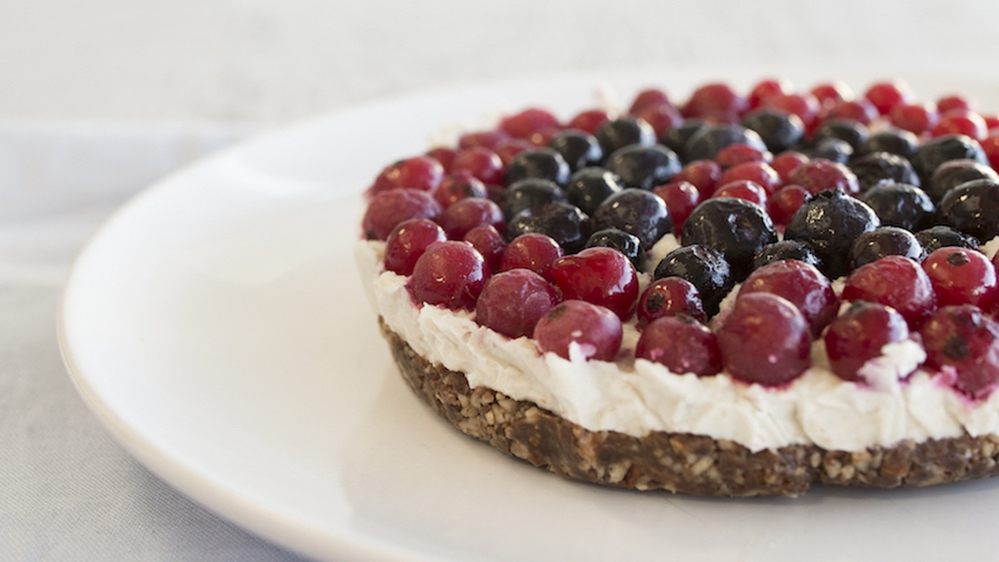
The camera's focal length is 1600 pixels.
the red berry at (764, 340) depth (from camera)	6.4 in
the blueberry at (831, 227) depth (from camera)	7.2 in
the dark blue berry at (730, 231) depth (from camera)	7.2 in
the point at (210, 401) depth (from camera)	7.8 in
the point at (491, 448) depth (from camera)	7.3 in
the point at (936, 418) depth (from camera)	6.5 in
